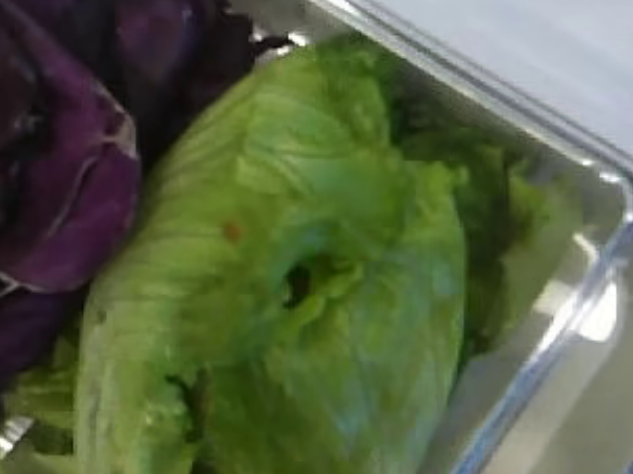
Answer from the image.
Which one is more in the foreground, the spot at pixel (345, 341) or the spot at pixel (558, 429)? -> the spot at pixel (345, 341)
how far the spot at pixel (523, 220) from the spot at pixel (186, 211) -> 6.3 centimeters
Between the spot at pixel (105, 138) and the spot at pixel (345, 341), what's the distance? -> 5.8 centimeters
